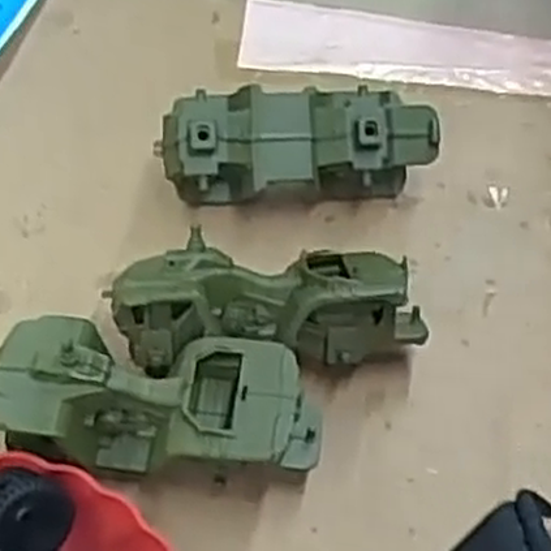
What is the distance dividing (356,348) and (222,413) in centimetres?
9.5

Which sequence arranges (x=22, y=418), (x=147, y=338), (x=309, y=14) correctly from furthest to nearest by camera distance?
(x=309, y=14), (x=147, y=338), (x=22, y=418)

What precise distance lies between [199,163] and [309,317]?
5.91 inches

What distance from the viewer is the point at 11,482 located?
537 mm

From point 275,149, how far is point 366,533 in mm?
272

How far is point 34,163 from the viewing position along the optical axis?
75.3 centimetres

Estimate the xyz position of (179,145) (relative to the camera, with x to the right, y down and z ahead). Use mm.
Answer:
(-66, -89, 695)

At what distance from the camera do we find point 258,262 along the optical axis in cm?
74.8

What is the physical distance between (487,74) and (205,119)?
0.956 feet

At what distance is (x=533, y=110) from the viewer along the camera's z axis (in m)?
0.839

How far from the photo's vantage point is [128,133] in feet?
2.527

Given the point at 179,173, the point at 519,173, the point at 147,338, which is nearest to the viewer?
the point at 147,338

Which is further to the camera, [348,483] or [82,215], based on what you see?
[82,215]

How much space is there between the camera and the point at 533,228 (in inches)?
29.39

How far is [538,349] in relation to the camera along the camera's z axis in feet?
2.195

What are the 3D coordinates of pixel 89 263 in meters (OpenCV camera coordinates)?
(-0.132, -0.008, 0.715)

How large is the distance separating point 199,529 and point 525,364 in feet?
0.778

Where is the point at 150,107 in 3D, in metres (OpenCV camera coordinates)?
(-0.097, -0.130, 0.781)

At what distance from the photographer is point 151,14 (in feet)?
2.957

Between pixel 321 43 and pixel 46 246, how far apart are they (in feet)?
1.034

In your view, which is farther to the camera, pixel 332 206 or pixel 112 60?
pixel 112 60

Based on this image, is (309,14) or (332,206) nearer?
(332,206)

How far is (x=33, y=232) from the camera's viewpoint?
72.5cm
